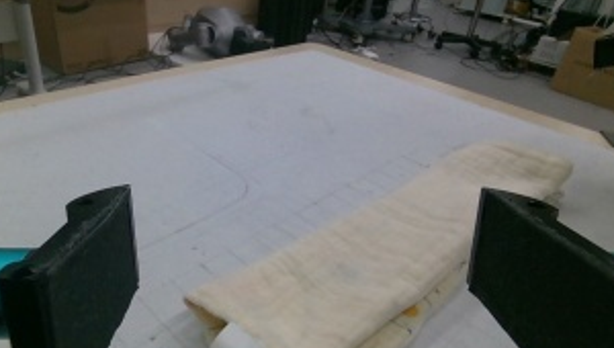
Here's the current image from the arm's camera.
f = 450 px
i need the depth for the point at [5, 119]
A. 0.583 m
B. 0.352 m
B
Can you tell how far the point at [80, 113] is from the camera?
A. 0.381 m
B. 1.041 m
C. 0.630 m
A
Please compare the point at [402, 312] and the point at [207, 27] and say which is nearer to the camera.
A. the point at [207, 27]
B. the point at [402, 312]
B
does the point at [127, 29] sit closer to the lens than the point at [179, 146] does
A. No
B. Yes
A
